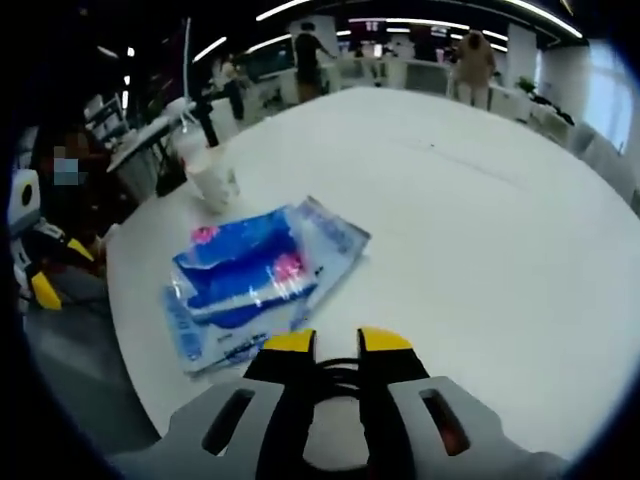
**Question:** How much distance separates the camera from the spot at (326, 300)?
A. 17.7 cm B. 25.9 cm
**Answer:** A

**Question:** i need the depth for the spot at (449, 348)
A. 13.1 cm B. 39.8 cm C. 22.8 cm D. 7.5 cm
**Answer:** A

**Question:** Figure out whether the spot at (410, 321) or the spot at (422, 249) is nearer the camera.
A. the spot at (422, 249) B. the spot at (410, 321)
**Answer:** B

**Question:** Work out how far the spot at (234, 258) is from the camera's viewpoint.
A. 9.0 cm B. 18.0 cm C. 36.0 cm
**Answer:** B

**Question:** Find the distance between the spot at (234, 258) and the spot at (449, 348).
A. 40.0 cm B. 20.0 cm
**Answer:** B

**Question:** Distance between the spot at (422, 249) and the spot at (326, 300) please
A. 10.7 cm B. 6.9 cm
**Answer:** A

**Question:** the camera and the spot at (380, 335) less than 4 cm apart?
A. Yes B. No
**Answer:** B

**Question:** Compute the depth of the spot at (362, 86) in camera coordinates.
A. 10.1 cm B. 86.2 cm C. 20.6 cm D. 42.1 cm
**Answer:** B

